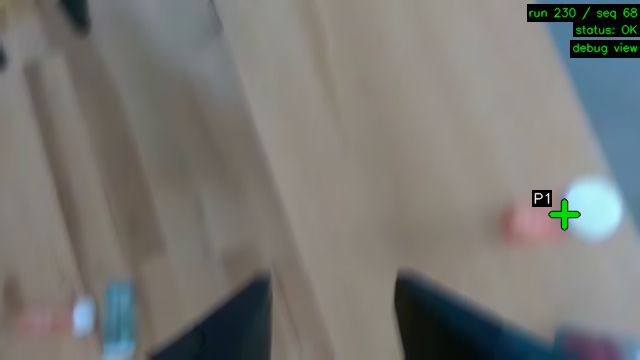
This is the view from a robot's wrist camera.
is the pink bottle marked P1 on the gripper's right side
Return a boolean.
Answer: true
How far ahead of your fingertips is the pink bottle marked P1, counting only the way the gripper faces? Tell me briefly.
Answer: 7.8 centimeters ahead.
